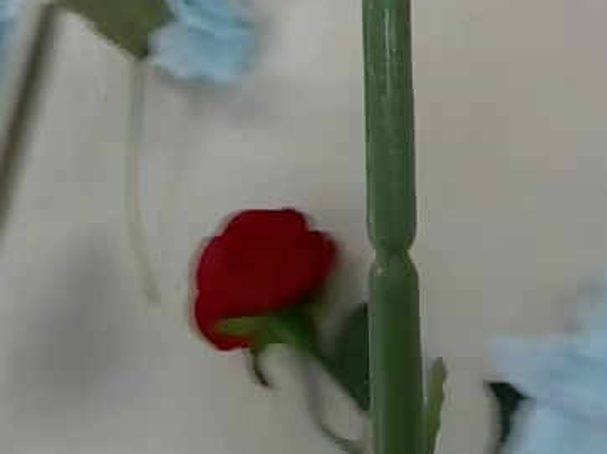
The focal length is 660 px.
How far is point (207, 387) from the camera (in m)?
0.453
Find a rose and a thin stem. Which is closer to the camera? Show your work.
Rose: pixel (255, 262), depth ≈ 35.9 cm
Thin stem: pixel (146, 280), depth ≈ 52.2 cm
Depths: 35.9 < 52.2
Closer to the camera: rose
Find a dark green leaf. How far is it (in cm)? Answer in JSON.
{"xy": [121, 5], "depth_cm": 42.1}
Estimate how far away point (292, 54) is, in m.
0.465
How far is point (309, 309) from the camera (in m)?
0.380
